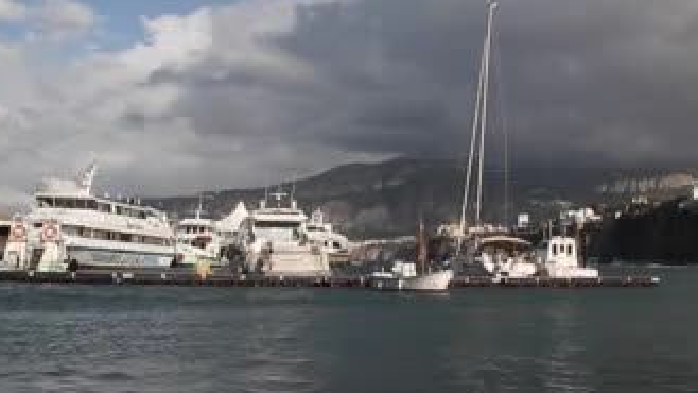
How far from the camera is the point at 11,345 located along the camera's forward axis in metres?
41.8

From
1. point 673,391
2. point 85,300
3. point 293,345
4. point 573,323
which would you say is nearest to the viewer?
point 673,391

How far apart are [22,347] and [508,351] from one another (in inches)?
831

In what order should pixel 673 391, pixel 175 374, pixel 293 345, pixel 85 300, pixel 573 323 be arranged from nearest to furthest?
pixel 673 391 → pixel 175 374 → pixel 293 345 → pixel 573 323 → pixel 85 300

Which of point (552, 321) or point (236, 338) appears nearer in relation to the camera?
point (236, 338)

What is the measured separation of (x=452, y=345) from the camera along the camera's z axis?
42.1 m

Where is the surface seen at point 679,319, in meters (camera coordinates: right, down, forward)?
(21.62, 8.12, 57.07)

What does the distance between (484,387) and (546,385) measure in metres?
2.09

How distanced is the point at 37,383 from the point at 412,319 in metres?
30.4

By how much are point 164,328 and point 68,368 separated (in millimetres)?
17045

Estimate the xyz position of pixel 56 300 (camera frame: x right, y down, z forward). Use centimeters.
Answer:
(-2254, 801, 7328)

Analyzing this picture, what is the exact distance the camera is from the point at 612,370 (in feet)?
106

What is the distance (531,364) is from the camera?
34.9m

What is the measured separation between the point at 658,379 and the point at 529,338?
1529 centimetres

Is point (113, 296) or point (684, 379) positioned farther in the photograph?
point (113, 296)

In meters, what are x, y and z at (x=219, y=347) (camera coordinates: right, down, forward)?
(-5.73, 6.77, 41.76)

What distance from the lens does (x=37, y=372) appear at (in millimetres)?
33172

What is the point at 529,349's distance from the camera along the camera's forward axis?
40220mm

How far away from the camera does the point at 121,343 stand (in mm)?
43162

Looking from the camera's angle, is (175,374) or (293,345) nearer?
(175,374)

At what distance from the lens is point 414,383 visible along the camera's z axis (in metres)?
30.1

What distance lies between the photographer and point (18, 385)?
99.1 ft

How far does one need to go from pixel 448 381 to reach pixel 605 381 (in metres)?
5.29
